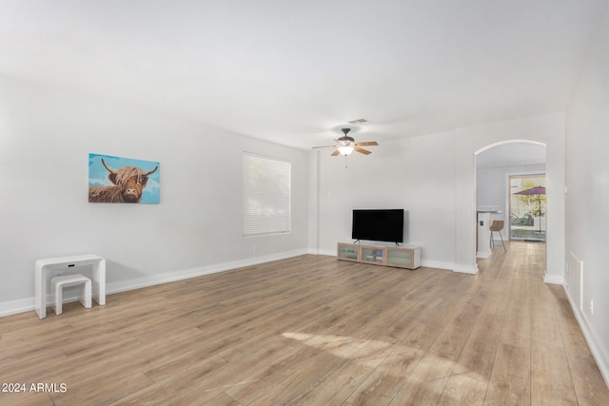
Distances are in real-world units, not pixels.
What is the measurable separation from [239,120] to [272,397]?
13.8 ft

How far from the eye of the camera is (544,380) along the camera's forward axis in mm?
2088

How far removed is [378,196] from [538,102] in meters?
3.26

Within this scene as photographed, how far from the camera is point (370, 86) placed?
365cm

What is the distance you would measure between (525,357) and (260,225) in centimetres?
495

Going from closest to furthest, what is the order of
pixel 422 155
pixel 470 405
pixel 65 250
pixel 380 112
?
pixel 470 405 < pixel 65 250 < pixel 380 112 < pixel 422 155

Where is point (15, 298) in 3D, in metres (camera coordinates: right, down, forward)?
(-3.25, 1.07, 3.46)

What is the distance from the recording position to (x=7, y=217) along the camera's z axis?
135 inches

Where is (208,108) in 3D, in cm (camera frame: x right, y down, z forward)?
(-142, -140, 454)

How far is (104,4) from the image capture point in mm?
2227

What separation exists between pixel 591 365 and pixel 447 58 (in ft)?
9.21

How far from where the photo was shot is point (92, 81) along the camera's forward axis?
11.7ft

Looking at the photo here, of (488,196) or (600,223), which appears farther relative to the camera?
(488,196)

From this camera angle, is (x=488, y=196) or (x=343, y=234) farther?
(x=488, y=196)

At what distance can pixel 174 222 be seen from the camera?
4980 millimetres

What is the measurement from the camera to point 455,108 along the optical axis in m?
4.50

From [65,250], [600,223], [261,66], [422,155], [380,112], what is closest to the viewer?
[600,223]

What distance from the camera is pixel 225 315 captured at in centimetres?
336

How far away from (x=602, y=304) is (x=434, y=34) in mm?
2441

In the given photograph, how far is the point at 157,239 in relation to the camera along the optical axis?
4.76 meters

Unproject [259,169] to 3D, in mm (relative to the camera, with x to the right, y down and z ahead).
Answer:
(-959, -707, 6508)

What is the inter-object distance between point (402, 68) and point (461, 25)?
0.79m

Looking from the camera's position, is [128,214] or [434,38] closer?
[434,38]
